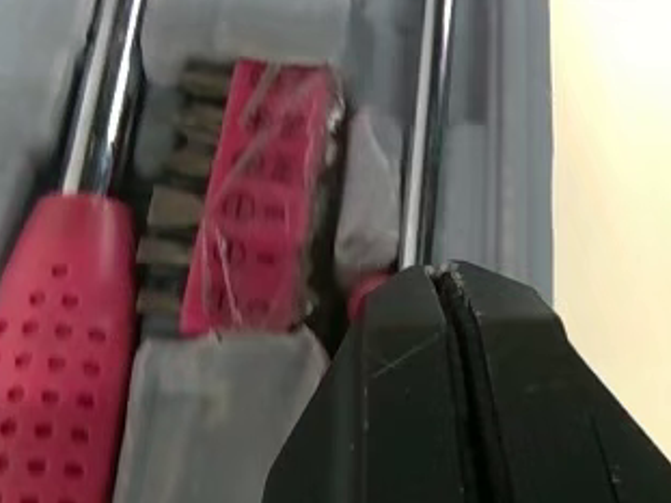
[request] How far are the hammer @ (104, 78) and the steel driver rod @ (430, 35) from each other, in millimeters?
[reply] 57 millimeters
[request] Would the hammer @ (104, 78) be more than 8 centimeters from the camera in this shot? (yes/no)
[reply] yes
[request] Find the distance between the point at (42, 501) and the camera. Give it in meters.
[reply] 0.115 meters
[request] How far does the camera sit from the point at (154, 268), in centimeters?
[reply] 13.2 centimeters
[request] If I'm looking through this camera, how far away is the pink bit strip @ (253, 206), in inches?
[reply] 5.2 inches
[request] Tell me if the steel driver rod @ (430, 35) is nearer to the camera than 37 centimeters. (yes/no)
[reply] yes
